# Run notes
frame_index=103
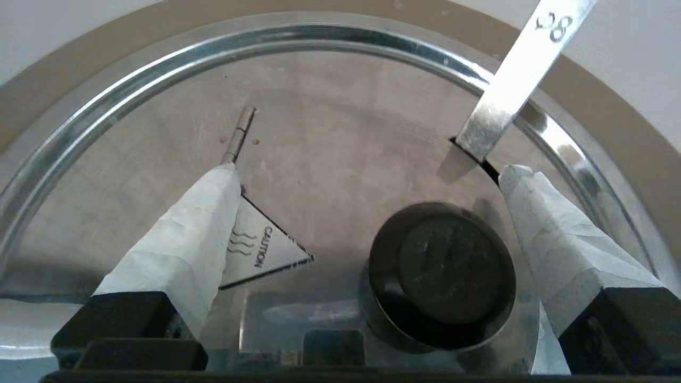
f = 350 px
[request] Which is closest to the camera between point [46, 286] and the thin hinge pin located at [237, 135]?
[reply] Point [46, 286].
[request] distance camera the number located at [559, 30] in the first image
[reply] 0.115 metres.
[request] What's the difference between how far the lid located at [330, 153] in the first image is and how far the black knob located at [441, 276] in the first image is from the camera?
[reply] 0.045 metres.
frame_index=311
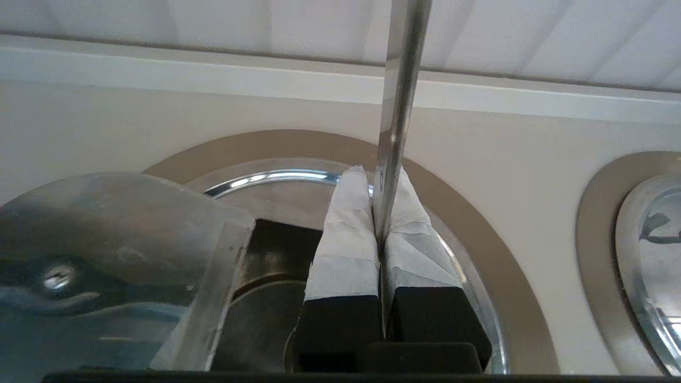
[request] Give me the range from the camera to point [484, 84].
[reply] 0.316 metres.
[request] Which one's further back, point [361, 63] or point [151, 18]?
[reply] Point [361, 63].
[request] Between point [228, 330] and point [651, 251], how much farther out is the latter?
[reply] 0.066 metres.
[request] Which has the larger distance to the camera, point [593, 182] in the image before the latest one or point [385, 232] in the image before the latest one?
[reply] Point [593, 182] in the image before the latest one.
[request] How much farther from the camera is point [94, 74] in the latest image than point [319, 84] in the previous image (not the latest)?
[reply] 0.121 metres.
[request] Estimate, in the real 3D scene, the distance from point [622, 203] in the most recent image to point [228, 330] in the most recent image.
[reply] 0.322 metres.
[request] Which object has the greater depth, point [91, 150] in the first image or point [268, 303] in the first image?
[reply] Point [91, 150] in the first image.
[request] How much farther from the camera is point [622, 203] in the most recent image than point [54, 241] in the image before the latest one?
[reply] 0.167 metres.
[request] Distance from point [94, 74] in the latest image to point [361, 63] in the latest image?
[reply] 0.222 metres.
